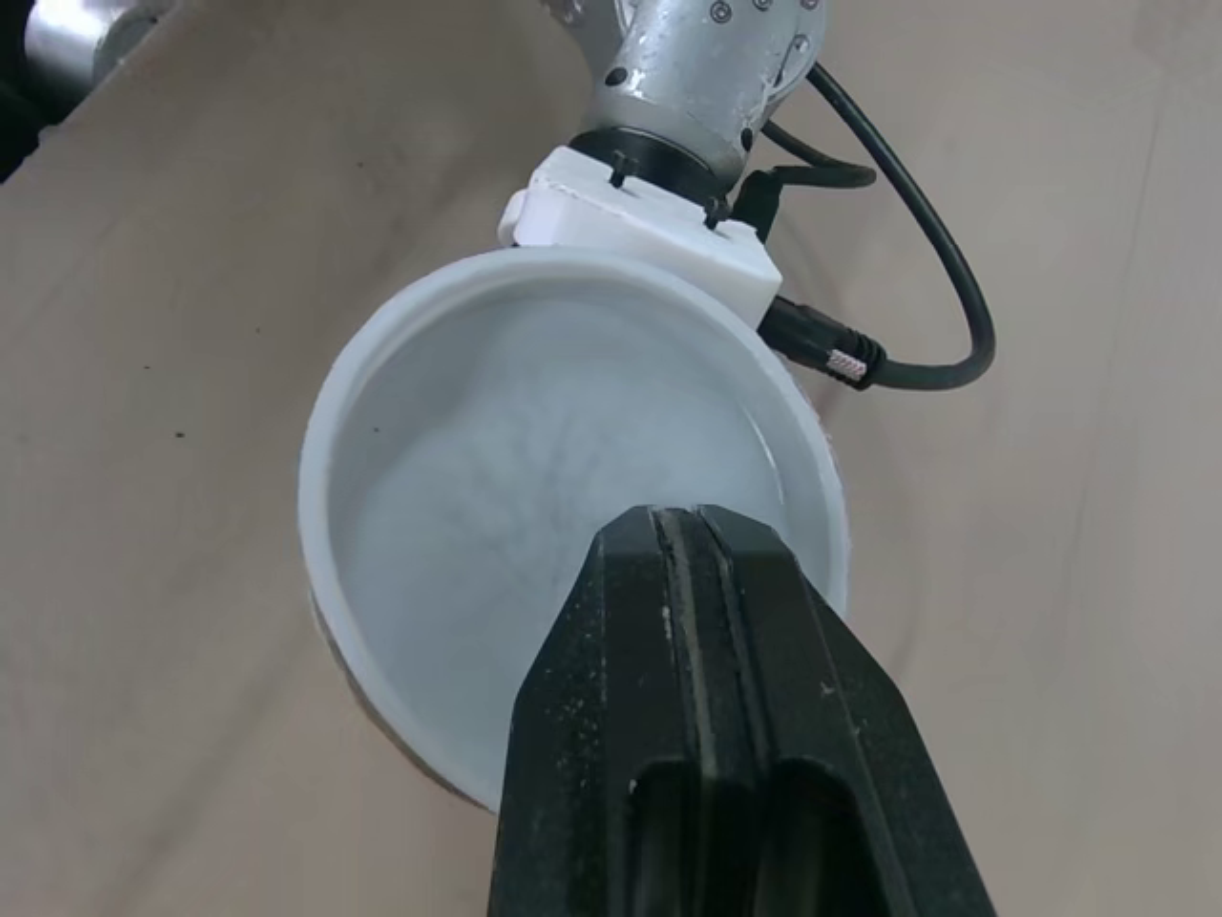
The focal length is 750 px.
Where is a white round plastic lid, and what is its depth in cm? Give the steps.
Location: (527, 396)
Endpoints: (324, 621), (776, 361)
Size in pixels = √((776 − 324)² + (621 − 361)²) = 521 px
True size ≈ 6.8 cm
Distance = focal length × true size / size in pixels = 750 × 6.8 / 521 = 9.8 cm
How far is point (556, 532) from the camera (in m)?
0.11
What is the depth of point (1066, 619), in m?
0.31
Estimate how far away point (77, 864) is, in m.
0.18
